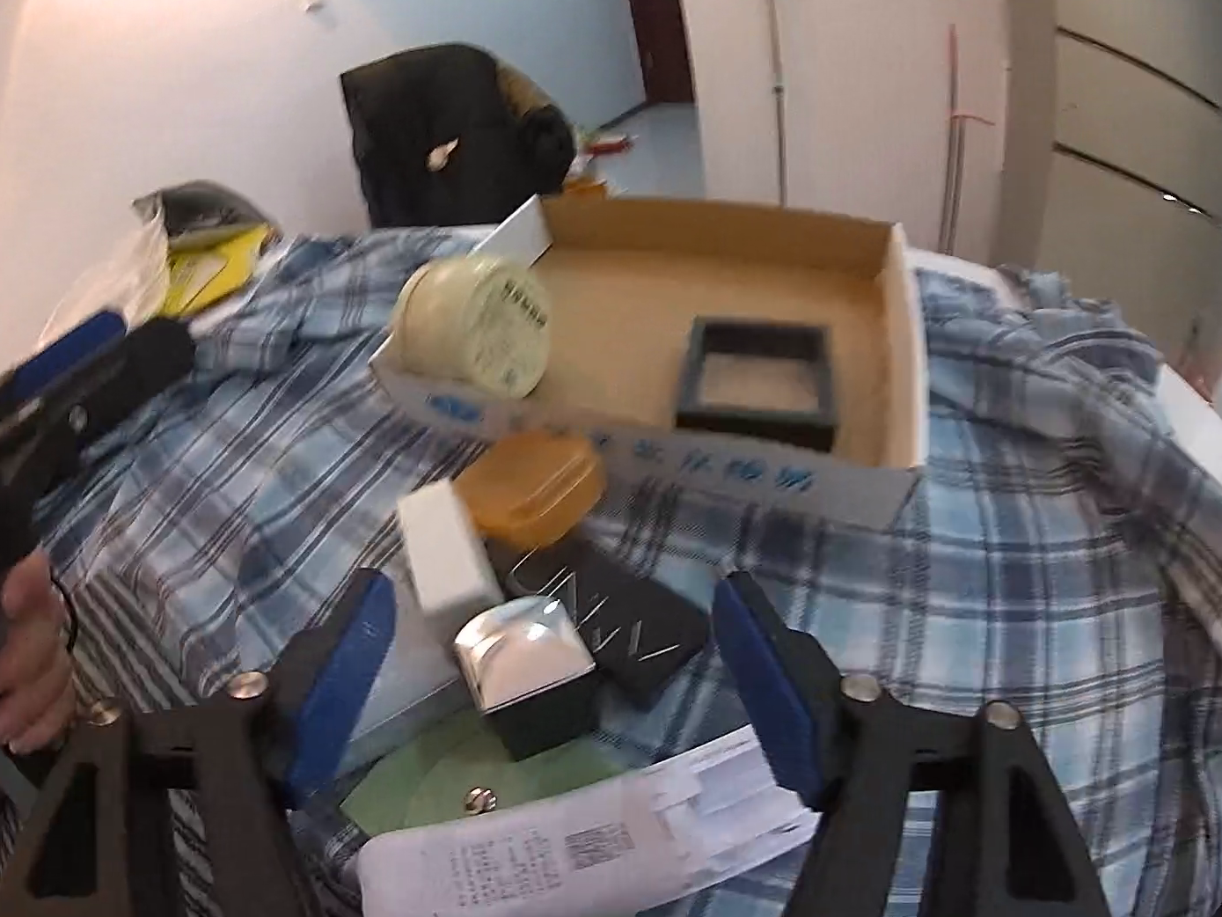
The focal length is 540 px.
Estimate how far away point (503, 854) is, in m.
0.106
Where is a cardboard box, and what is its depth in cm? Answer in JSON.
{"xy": [631, 270], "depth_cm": 32.7}
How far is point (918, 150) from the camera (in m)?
1.071
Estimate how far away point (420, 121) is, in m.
1.281
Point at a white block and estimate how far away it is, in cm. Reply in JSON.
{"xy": [455, 584], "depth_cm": 14.9}
